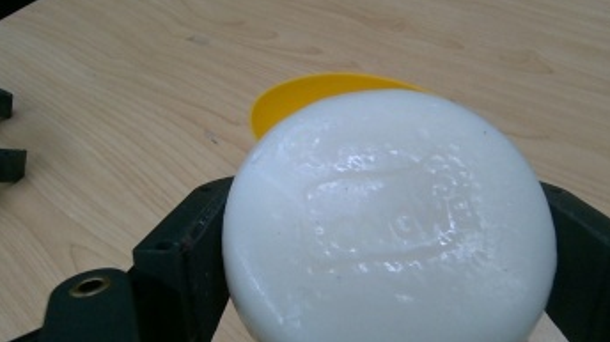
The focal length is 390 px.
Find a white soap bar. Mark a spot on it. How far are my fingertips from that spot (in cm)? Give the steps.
Where the fingertips would meet: at (373, 210), depth ≈ 11.2 cm
White soap bar: at (389, 236), depth ≈ 6.9 cm
Ahead = object depth - fingertip depth = 6.9 - 11.2 = -4.3 cm
Right of the fingertips ≈ -0.1 cm
Down from the fingertips ≈ 0.2 cm
Straight-line distance = sqrt(ahead^2 + right^2 + down^2) = sqrt((-4.3)^2 + (-0.1)^2 + 0.2^2) = 4.3 cm
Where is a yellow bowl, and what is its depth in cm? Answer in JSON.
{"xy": [298, 93], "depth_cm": 21.4}
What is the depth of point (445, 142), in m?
0.08
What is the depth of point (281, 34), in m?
0.33
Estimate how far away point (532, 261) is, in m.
0.07
